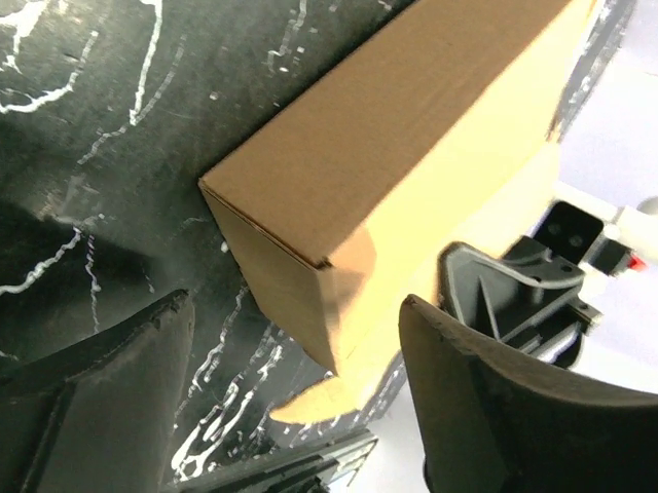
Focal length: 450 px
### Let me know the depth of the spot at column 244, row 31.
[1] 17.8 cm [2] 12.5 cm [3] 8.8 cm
2

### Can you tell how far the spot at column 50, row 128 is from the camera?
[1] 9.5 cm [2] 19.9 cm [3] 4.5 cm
1

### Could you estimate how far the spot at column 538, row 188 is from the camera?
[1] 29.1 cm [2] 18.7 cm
1

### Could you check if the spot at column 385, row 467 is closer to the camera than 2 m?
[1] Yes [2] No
1

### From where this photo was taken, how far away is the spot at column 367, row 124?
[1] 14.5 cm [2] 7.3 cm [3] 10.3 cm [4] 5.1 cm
1

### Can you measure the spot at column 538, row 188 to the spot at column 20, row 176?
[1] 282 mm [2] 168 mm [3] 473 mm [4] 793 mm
1

